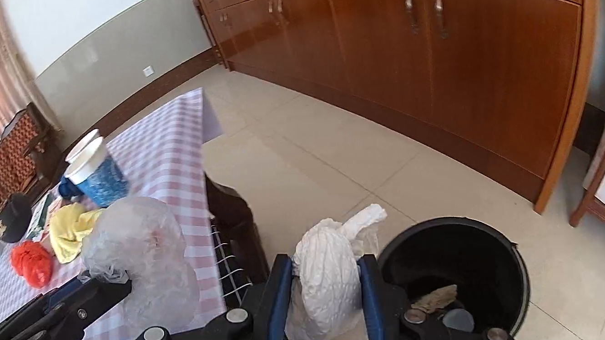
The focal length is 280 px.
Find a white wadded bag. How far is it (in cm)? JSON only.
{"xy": [326, 282], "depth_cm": 9.2}
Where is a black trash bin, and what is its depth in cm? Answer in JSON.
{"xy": [437, 253], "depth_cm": 46.5}
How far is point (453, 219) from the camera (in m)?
0.411
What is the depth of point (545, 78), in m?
0.415
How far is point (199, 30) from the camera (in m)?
2.164
